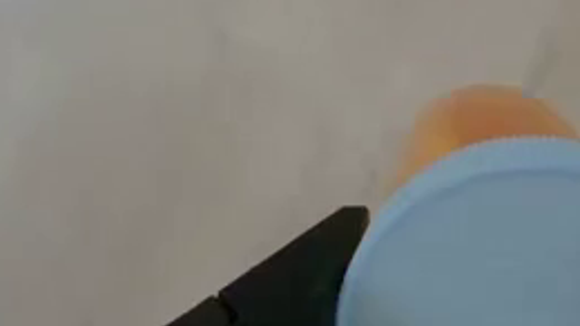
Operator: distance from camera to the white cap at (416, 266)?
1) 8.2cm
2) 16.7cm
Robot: 1
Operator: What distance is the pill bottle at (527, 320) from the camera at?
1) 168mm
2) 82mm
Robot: 2
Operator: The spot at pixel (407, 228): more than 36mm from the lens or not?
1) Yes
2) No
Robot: 1
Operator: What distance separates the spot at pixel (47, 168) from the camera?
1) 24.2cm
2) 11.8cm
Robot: 1
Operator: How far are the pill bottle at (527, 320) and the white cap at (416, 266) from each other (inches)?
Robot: 0.6in
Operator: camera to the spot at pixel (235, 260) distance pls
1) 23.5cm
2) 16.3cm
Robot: 1
